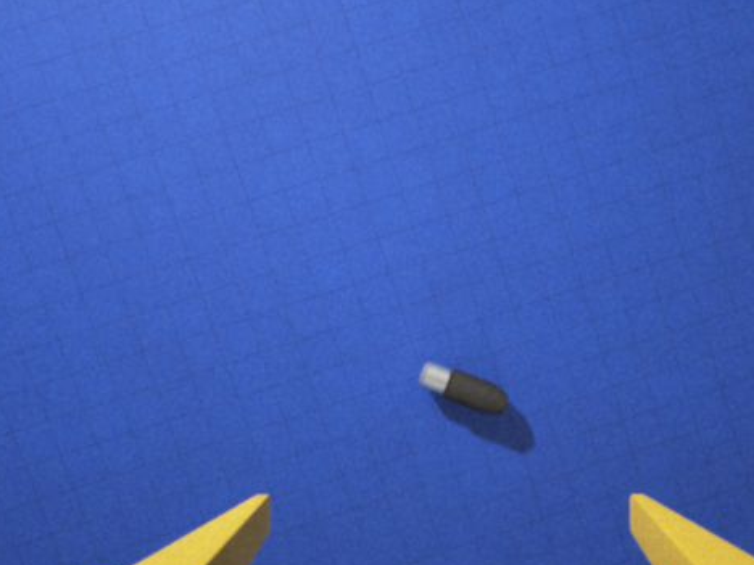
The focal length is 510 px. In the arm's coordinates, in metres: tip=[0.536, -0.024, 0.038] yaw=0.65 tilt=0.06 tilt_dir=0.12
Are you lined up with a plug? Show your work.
Plug: at (464, 388)
Where the gripper would land: (436, 387)
Offset right in the image: about 0.013 m
Offset up in the image: about 0.000 m
Image right, in the arm's axes = (cos(yaw), sin(yaw)) = (cos(0.65), sin(0.65)) = (0.796, 0.605)
Image up, in the arm's axes = (-sin(yaw), cos(yaw)) = (-0.605, 0.796)
Move = offset right * image right + offset up * image up = 0.013 * (0.796, 0.605) + 0.000 * (-0.605, 0.796) = (0.010, 0.008) m
New position = tip + move = (0.536, -0.024) + (0.010, 0.008) = (0.546, -0.016) m
Length of the move = sqrt(0.010^2 + 0.008^2) = 0.013 m
Lined up (within 0.02 m)? 0.013 < 0.02, so yes
